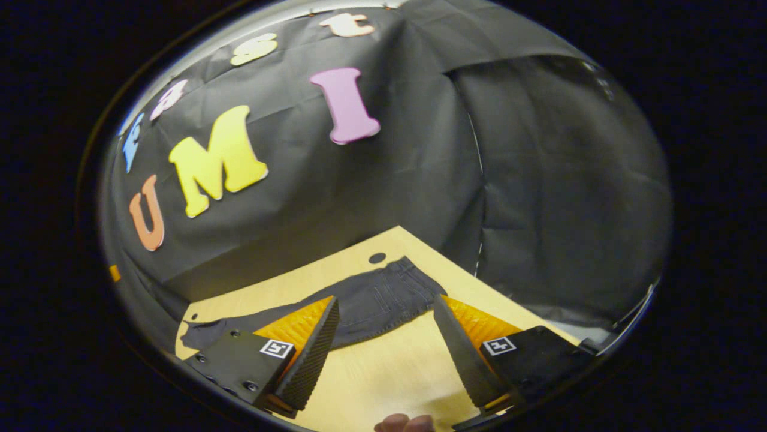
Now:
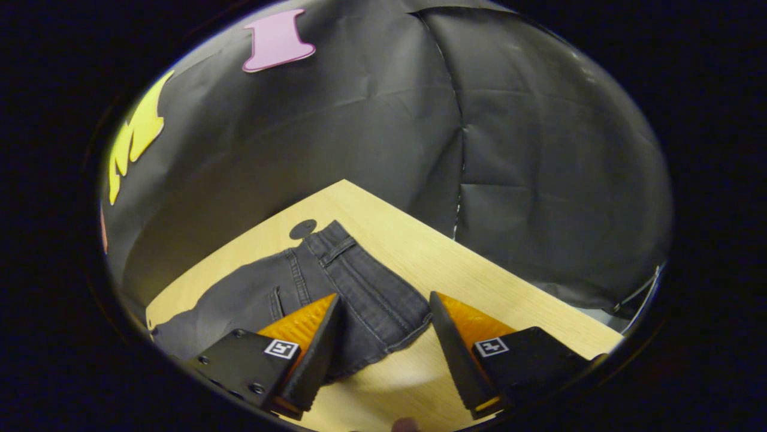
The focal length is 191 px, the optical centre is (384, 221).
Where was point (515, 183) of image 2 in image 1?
[522, 227]
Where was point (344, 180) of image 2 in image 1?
[398, 226]
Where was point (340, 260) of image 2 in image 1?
[404, 276]
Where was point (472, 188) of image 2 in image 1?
[491, 232]
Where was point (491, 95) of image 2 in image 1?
[505, 160]
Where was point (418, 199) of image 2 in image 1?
[449, 241]
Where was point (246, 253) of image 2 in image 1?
[335, 270]
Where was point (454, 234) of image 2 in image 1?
[476, 269]
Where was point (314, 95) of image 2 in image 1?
[381, 166]
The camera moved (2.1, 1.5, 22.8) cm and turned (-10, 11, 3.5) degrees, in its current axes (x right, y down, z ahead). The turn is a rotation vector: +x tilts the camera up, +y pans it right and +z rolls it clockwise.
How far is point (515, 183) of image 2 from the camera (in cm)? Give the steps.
Same point in image 1: (522, 227)
Lens distortion: too large to triangulate
Depth by eye ≈ 48.2 cm
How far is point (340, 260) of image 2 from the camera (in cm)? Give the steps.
Same point in image 1: (404, 276)
Lens distortion: too large to triangulate
Depth by eye ≈ 20.6 cm
